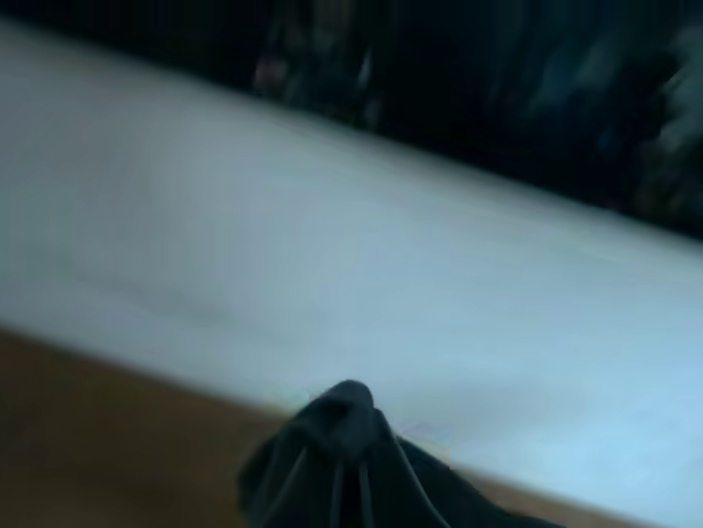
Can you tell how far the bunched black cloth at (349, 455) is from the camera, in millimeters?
73
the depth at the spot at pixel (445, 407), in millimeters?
627
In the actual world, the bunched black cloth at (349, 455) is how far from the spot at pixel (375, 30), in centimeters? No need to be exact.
51
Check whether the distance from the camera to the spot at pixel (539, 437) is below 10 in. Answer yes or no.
No.
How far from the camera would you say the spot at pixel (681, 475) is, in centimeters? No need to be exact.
63
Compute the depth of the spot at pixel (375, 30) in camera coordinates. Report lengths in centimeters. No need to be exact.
50
